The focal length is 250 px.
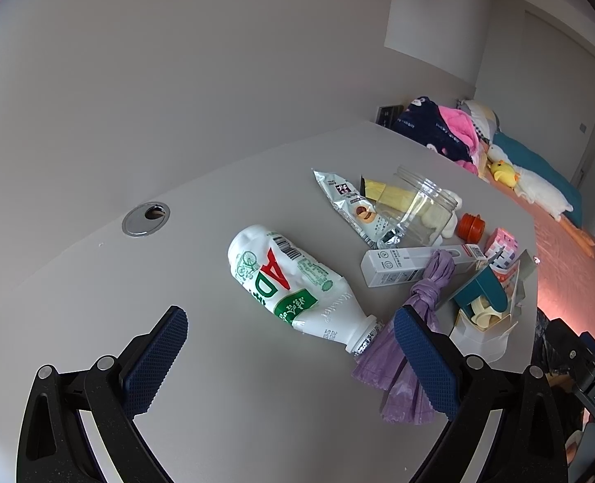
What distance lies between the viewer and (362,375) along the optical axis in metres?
0.161

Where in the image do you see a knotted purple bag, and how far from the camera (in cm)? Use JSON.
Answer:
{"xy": [385, 363], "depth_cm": 15.5}

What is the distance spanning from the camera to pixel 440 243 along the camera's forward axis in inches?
10.98

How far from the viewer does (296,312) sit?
17.6cm

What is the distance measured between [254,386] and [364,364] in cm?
8.1

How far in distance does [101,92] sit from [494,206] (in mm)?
632

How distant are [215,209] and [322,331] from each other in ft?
0.654

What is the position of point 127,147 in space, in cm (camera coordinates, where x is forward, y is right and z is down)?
(23.1, -19.6, -11.0)

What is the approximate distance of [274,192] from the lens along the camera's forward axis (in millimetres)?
328

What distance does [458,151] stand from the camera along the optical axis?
1.926ft

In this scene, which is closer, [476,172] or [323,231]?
[323,231]

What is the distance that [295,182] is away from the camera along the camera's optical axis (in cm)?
34.8

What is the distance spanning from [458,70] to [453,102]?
283mm

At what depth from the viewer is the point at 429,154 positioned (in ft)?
1.630

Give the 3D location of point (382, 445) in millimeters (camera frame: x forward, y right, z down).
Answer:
(132, 63, 148)

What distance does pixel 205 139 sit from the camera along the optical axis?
31.2 cm

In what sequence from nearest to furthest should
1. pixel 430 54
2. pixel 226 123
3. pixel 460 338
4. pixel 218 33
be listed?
pixel 460 338, pixel 218 33, pixel 226 123, pixel 430 54

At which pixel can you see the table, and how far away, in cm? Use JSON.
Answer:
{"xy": [86, 278], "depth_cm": 19.9}

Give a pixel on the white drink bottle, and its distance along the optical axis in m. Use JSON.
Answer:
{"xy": [292, 286], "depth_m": 0.193}

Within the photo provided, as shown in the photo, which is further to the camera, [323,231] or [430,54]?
[430,54]

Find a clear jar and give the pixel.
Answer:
(418, 206)
